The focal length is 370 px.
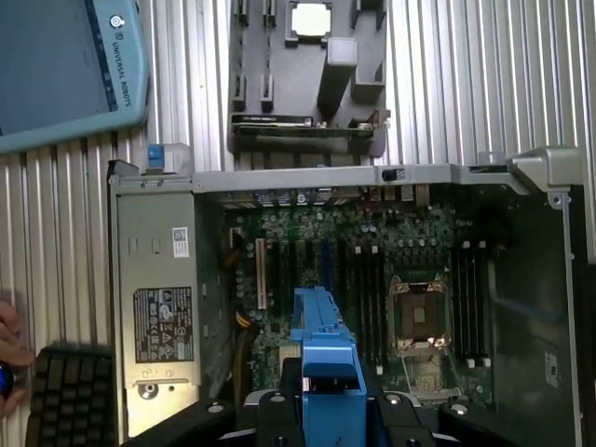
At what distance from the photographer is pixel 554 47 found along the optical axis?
494 millimetres

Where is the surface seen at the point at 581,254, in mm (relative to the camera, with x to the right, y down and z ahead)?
(251, 24, 320)

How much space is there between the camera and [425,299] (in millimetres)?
466

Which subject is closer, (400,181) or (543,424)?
(400,181)

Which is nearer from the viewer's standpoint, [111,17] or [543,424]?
[543,424]

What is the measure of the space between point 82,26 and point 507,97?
556 millimetres

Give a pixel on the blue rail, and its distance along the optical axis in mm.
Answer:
(326, 349), 112 mm

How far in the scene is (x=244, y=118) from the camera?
1.339 ft

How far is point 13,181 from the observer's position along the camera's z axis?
484mm

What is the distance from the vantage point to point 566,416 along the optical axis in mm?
343

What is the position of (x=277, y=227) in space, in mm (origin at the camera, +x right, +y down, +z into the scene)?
(-24, 0, 466)

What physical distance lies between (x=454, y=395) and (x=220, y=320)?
313 millimetres

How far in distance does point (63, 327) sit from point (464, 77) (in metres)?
0.631

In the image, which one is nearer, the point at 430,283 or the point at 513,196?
the point at 513,196

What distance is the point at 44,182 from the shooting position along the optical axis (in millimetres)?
483

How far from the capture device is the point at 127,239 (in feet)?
1.034

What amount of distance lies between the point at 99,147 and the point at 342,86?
12.89 inches

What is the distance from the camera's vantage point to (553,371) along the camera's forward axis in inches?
14.10
